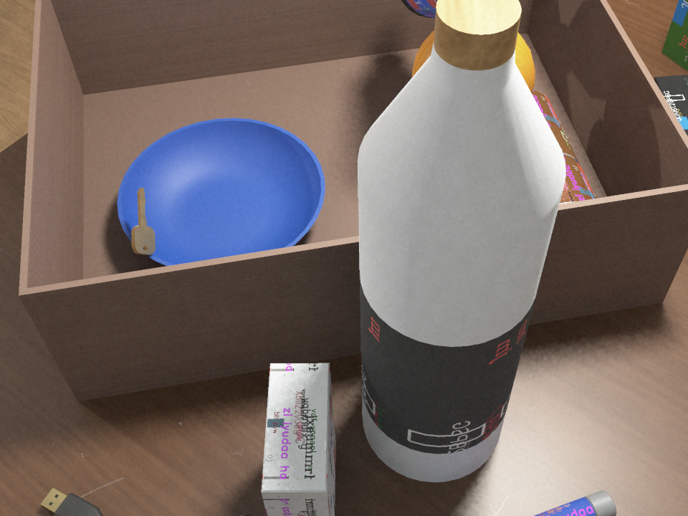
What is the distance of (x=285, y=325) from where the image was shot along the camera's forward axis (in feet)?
1.785

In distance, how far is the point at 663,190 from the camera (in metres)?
0.509

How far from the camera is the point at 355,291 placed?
0.529m

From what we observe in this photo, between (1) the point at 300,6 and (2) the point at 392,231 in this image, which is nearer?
(2) the point at 392,231

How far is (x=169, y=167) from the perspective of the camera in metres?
0.671

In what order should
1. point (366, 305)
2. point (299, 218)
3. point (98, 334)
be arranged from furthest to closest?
point (299, 218)
point (98, 334)
point (366, 305)

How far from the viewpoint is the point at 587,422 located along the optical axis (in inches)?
21.72

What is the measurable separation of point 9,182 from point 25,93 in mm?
1188

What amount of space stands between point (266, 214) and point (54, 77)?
0.183 metres

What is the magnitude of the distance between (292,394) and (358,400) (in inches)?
4.56

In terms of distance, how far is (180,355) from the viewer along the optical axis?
549mm

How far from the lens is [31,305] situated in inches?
19.04

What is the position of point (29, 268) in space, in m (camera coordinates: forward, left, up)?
(0.490, 0.176, -0.006)

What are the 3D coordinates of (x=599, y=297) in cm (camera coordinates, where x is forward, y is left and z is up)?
(58.5, -17.0, -2.6)

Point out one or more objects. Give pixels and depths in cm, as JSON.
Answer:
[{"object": "bowl", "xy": [223, 190], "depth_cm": 67.0}, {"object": "plug", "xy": [68, 504], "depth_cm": 51.9}]

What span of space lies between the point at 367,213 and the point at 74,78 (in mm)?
436

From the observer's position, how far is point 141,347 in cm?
53.4

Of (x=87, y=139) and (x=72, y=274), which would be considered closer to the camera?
(x=72, y=274)
